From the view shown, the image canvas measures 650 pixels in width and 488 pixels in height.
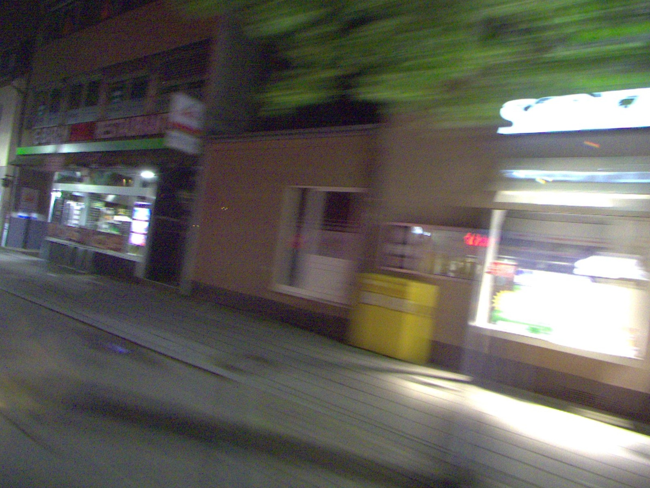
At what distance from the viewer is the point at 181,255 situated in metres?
12.1

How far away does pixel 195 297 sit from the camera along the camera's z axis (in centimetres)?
989

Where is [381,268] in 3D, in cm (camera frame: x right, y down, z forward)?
(100, 41, 704)

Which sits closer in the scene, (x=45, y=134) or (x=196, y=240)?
(x=196, y=240)

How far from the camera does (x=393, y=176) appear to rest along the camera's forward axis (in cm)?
706

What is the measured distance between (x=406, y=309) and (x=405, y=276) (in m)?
0.69

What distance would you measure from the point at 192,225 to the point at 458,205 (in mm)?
6575

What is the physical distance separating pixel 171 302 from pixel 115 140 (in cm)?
662

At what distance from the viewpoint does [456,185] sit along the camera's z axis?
643cm

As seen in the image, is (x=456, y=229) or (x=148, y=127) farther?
(x=148, y=127)

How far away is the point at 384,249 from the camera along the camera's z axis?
7042mm

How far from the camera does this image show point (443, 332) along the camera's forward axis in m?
6.29

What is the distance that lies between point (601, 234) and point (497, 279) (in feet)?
28.4

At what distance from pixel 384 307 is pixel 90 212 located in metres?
11.5

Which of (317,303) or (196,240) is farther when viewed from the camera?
(196,240)

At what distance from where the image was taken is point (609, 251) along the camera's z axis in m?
9.10

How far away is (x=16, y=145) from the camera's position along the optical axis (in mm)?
17675

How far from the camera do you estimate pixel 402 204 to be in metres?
6.92

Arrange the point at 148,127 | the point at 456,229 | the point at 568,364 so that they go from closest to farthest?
the point at 568,364 < the point at 456,229 < the point at 148,127

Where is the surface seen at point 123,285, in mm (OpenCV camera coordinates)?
(-5100, 1015, 10241)

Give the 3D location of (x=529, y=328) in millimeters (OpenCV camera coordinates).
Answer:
(2777, 1099, 5340)

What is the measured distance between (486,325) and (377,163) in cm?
521

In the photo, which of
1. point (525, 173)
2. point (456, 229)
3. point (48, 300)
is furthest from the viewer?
point (48, 300)
